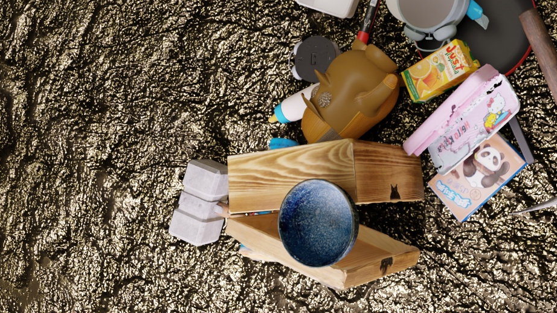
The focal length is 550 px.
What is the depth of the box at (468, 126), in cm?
89.6
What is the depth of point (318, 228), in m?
0.71
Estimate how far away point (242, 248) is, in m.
1.03
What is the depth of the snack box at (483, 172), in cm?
94.1
